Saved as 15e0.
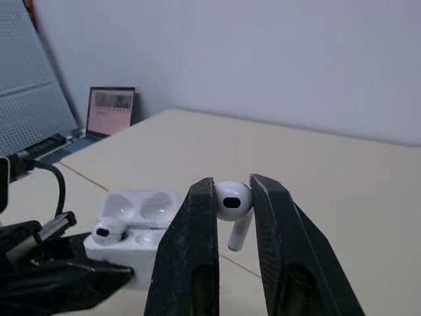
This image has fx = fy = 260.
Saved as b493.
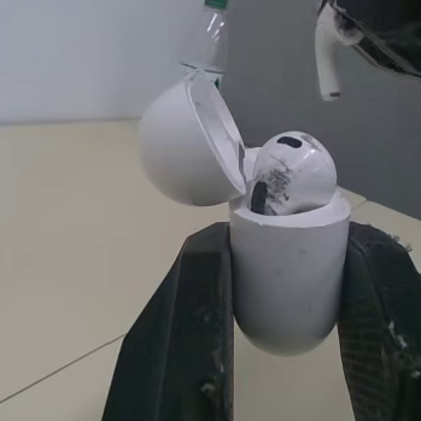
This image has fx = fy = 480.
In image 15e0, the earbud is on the left.
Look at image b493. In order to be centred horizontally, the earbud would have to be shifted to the left.
